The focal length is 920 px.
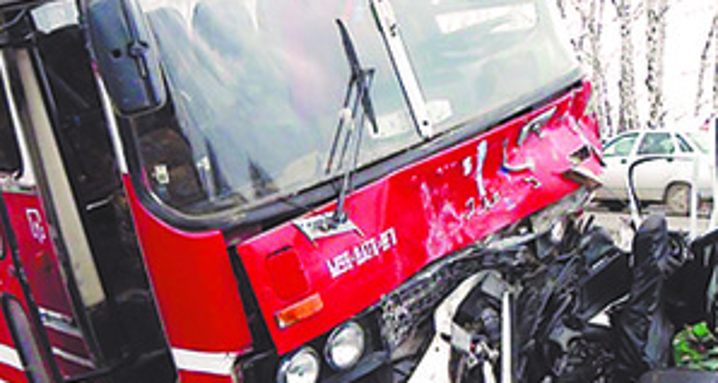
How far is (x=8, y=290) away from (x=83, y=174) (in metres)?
0.69

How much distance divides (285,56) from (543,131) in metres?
1.43

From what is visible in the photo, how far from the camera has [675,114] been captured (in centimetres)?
1704

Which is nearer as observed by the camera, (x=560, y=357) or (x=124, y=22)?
(x=124, y=22)

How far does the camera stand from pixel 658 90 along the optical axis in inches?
615

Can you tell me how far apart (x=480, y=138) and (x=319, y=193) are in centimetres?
88

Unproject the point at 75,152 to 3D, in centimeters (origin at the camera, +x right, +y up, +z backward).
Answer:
(-145, 20, -485)

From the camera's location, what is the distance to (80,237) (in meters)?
4.82

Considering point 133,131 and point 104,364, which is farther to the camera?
point 104,364

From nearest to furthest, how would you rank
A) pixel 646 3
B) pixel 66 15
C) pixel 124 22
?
1. pixel 124 22
2. pixel 66 15
3. pixel 646 3

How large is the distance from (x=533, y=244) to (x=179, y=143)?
6.05ft

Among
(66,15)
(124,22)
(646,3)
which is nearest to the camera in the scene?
(124,22)

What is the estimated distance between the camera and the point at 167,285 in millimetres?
3790

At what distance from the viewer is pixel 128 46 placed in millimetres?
3412

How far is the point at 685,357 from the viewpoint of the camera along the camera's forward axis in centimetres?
461

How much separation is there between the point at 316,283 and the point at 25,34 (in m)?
1.64

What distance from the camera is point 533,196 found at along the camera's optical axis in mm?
4469

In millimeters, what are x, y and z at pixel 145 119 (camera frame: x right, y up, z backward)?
(-839, 285, -3718)

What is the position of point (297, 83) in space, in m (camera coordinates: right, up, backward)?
(-0.25, 0.45, -3.87)

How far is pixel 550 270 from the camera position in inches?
181

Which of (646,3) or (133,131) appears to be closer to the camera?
(133,131)

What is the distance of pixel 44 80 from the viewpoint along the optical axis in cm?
462

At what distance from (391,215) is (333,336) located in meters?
0.56
